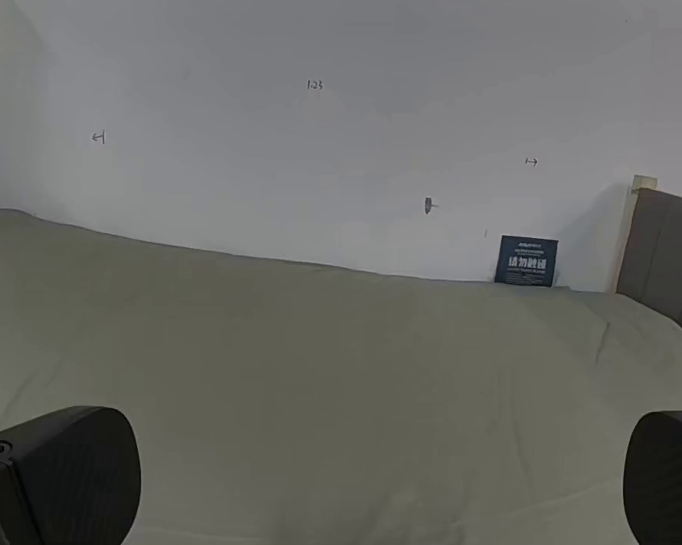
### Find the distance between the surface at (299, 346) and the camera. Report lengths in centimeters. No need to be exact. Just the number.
72

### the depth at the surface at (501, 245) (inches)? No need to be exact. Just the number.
45

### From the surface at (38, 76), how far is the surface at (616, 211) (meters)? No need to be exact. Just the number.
1.83

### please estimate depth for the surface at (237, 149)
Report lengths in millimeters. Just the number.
1112

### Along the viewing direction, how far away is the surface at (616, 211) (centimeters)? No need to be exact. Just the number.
109

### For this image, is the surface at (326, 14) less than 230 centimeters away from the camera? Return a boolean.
true

